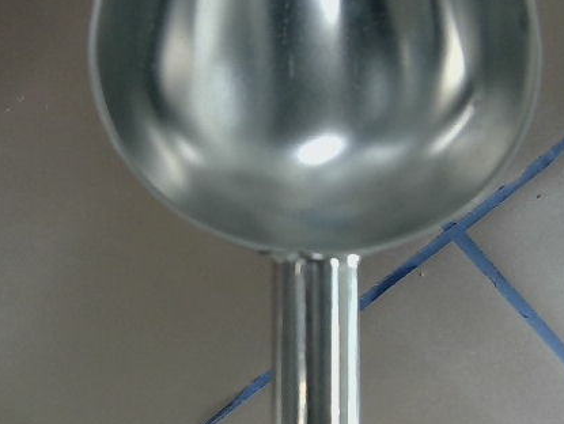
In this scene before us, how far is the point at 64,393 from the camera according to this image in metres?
0.437

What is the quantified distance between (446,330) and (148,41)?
0.387 meters

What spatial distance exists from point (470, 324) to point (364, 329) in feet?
0.278

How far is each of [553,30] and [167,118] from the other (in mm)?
303

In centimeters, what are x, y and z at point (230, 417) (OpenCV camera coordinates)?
(-4.0, 15.8, 48.3)

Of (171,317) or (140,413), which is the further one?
(140,413)

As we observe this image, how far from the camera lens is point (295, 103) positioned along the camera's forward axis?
5.97 inches

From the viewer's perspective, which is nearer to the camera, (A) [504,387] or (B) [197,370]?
(B) [197,370]

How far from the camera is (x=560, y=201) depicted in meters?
0.441

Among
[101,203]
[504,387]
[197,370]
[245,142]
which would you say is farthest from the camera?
[504,387]

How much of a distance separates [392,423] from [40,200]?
337 mm

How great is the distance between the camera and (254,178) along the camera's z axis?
14.9 cm

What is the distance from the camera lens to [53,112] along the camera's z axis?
336mm

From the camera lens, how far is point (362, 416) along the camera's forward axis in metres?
0.513

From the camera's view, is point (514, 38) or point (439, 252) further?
point (439, 252)

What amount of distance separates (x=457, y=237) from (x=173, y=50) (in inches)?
12.84

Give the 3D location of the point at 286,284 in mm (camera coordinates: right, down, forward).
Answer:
(1, 14, 122)

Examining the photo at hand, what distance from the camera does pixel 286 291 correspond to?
0.122 meters

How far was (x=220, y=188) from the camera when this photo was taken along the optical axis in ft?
0.486

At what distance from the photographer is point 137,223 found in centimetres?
38.1

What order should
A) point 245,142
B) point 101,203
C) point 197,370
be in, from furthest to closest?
point 197,370 > point 101,203 > point 245,142

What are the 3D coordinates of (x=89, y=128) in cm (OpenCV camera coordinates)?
(-10.7, -4.6, 34.5)

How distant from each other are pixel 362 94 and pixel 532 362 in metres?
0.438
